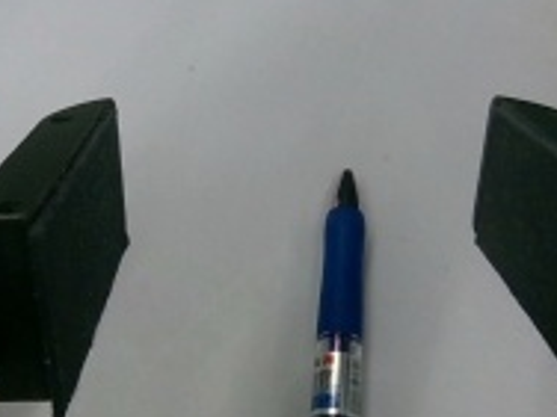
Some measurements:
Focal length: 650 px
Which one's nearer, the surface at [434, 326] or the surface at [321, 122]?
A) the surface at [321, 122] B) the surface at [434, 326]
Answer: B) the surface at [434, 326]
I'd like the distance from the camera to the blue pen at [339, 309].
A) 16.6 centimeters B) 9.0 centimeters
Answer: A) 16.6 centimeters
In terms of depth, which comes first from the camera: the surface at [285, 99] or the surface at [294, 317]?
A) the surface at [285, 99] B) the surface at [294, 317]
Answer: B) the surface at [294, 317]
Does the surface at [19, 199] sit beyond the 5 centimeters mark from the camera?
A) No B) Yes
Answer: B) Yes
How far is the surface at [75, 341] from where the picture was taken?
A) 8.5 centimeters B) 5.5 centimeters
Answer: A) 8.5 centimeters
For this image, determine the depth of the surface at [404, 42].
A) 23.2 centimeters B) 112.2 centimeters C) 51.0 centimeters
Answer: A) 23.2 centimeters
